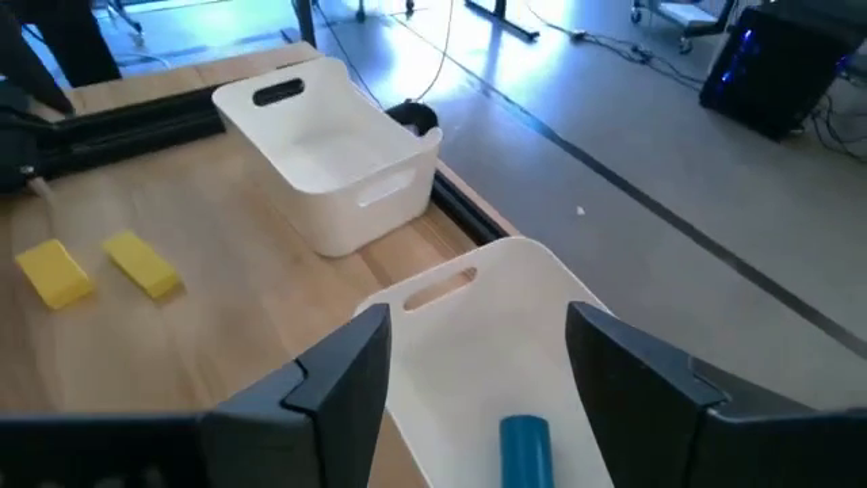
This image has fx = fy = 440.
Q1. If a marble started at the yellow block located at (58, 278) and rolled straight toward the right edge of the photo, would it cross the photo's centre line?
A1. Yes.

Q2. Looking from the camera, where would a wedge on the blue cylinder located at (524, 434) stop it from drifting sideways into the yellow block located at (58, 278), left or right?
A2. Left.

